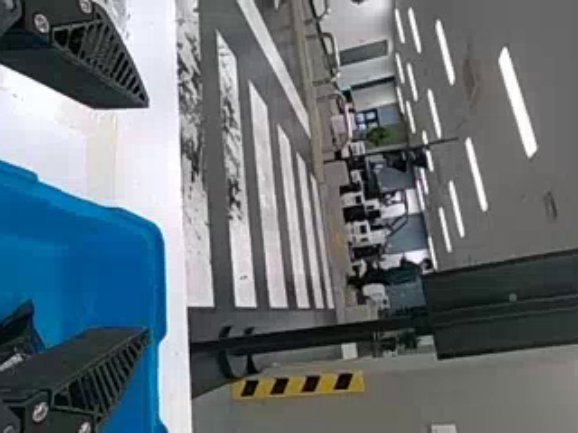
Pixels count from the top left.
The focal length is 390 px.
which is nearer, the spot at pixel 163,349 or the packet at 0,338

Should be the packet at 0,338.

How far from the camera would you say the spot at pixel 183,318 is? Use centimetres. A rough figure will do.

Around 59 centimetres.

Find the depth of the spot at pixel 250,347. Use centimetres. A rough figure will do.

The spot at pixel 250,347 sits about 165 centimetres away.

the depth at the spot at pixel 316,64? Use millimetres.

7978 millimetres, roughly.

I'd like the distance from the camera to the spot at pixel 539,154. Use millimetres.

It's 4020 millimetres away.

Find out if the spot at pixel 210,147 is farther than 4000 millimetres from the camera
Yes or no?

No.

